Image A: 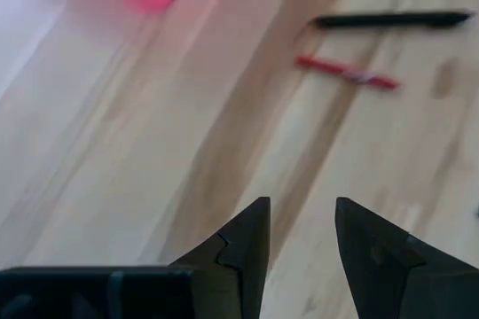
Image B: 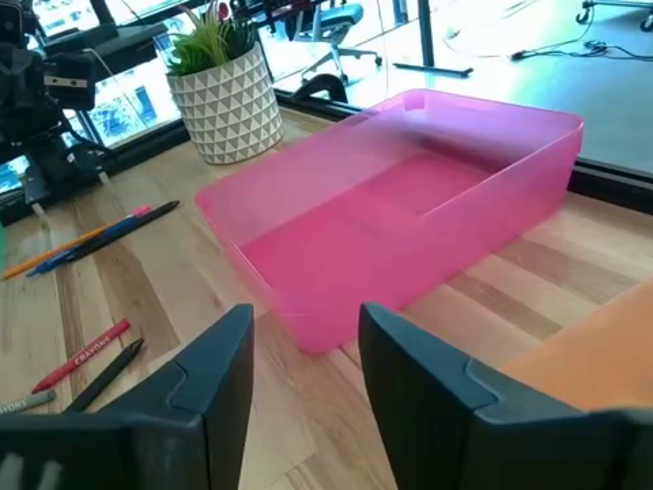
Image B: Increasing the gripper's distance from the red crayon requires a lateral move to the right.
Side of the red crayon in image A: right.
